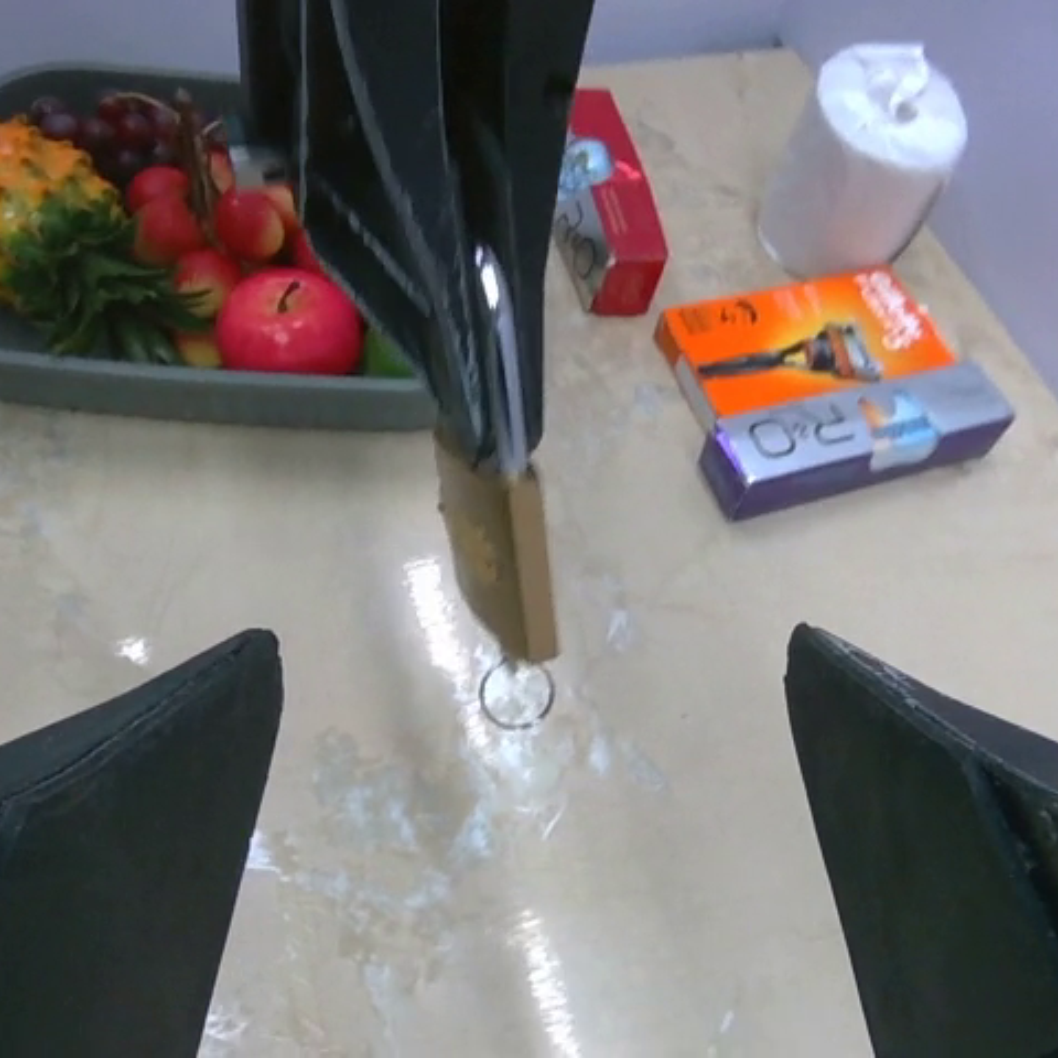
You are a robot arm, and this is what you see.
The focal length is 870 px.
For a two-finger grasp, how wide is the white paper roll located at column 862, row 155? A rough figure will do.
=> Around 10 cm.
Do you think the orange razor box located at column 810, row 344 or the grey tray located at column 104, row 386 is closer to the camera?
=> The grey tray.
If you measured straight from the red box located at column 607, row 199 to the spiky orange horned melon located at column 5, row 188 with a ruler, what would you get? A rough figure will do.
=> Around 35 cm.
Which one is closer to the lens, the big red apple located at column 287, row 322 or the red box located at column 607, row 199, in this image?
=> The big red apple.
